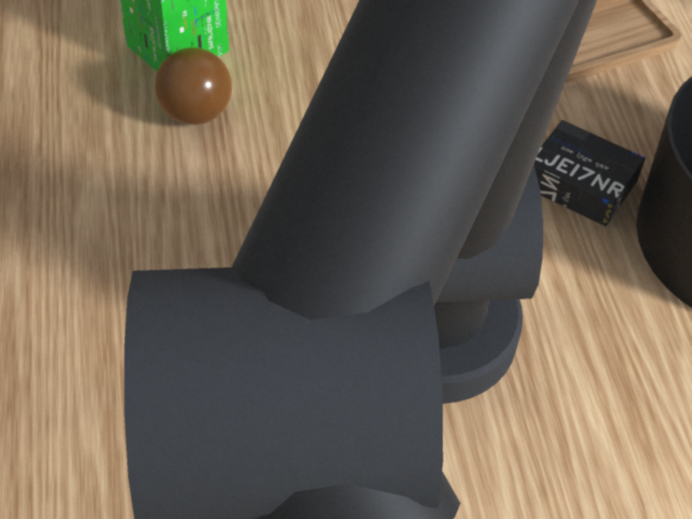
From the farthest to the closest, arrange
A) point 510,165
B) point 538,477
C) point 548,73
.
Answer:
point 538,477, point 510,165, point 548,73

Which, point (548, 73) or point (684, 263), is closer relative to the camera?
point (548, 73)

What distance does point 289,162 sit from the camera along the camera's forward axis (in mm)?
429

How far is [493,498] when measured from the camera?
2.608ft

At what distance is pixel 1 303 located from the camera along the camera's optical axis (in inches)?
34.86

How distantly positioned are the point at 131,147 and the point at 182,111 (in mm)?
59

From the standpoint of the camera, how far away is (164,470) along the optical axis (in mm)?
393

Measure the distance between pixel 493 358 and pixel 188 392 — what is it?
18.30 inches

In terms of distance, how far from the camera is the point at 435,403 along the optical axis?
0.40 meters

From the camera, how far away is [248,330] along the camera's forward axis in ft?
1.31

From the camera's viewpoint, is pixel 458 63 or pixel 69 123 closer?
pixel 458 63

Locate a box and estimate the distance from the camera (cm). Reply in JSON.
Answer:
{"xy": [586, 172], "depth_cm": 95.4}

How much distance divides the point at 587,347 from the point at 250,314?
1.720ft

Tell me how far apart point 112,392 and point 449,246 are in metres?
0.47

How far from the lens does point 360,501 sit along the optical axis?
40.3cm

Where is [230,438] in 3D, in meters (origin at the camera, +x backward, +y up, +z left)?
(-0.392, -0.061, 0.039)

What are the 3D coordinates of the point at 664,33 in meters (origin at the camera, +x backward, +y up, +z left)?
(-1.112, 0.219, -0.309)

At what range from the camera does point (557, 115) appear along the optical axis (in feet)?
3.41
